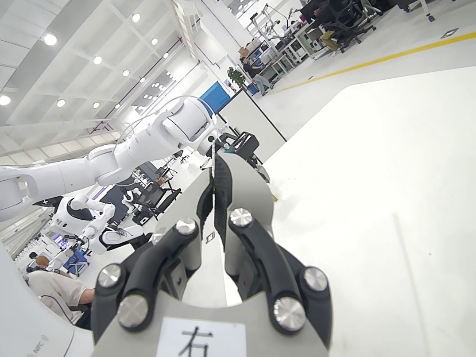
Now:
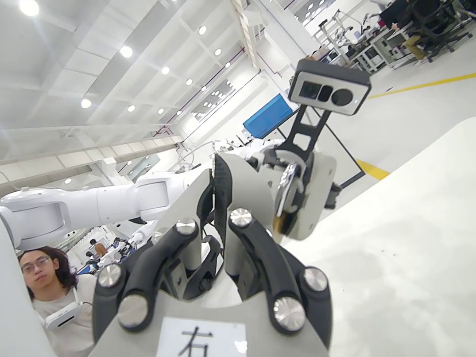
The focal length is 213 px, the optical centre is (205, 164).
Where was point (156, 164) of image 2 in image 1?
hidden
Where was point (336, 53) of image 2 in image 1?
[267, 46]
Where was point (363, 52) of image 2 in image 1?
[289, 45]
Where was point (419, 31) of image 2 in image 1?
[334, 25]
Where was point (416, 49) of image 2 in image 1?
[330, 42]
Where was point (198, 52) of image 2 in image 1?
[133, 41]
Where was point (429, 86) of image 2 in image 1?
[339, 73]
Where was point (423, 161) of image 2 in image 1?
[315, 120]
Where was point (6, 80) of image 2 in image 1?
out of view
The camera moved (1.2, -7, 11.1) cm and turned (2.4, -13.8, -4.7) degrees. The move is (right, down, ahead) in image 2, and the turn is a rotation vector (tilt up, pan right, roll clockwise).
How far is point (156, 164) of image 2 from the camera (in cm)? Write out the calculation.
Same point in image 1: hidden, so can't triangulate
Depth ≈ 638.3 cm
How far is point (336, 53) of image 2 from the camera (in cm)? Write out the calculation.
Same point in image 1: (267, 46)
Lens distortion: small
With the camera's turn undone = (267, 46) rotated by (-2.4, 13.8, 4.7) degrees = (336, 53)
Disparity in x = 336 − 336 = 0 px, too small to triangulate
Depth ≈ 519.6 cm
